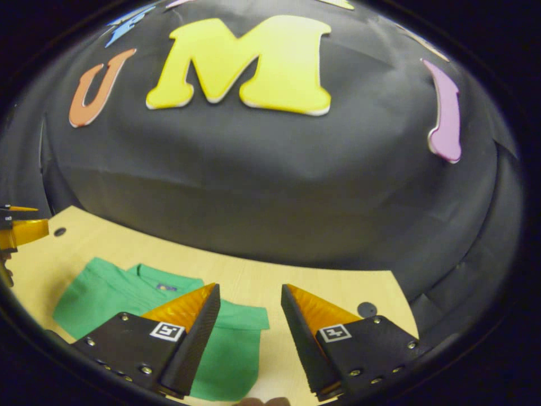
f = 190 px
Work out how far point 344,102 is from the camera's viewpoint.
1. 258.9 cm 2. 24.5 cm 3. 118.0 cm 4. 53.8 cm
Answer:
2
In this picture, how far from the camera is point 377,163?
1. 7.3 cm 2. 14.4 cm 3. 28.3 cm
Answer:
3
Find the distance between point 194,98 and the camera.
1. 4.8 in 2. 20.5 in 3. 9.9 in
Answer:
3
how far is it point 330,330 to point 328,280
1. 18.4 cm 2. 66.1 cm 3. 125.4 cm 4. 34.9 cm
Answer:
4
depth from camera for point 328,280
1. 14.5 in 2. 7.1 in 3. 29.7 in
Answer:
1
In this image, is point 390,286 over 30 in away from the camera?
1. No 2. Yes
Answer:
1
